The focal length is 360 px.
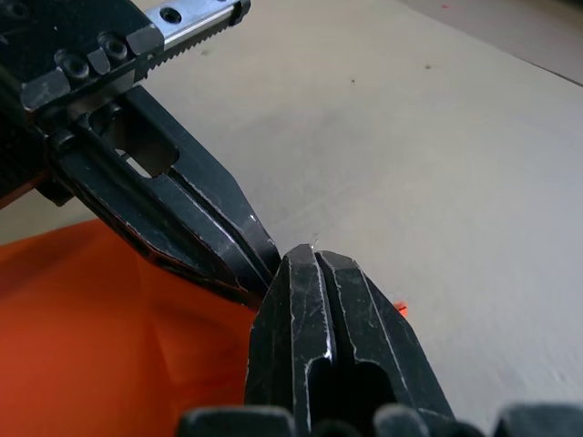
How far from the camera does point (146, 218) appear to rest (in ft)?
0.30

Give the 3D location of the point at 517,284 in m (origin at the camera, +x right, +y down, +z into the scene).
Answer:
(0.075, 0.023, 0.117)

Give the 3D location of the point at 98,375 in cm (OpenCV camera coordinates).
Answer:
(-4.9, 4.1, 8.9)

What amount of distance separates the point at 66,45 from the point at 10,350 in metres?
0.08

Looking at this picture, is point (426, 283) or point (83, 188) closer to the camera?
point (83, 188)

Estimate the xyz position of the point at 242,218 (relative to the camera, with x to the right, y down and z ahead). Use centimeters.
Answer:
(-1.3, 0.1, 9.6)

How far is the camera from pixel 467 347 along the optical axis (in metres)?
0.10

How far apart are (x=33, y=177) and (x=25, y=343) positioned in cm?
4.5

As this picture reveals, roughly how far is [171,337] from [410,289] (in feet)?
0.24

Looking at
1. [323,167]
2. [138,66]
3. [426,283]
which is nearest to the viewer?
[138,66]

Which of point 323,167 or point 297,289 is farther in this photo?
point 323,167

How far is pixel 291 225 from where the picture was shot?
0.416ft

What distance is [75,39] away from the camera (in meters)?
0.08

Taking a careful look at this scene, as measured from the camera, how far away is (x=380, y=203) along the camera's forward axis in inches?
5.35

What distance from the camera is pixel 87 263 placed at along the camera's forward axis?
0.11 m

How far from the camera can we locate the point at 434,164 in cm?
15.1

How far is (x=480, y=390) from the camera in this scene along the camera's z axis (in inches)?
3.82

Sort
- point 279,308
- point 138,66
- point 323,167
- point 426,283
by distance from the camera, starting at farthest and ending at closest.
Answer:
point 323,167 > point 426,283 > point 138,66 > point 279,308

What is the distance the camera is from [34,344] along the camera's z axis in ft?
0.31

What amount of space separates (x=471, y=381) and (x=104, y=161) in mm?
116

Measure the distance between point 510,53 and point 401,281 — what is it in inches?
7.26

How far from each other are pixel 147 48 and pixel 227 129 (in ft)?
0.22

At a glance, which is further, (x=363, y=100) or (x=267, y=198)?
(x=363, y=100)
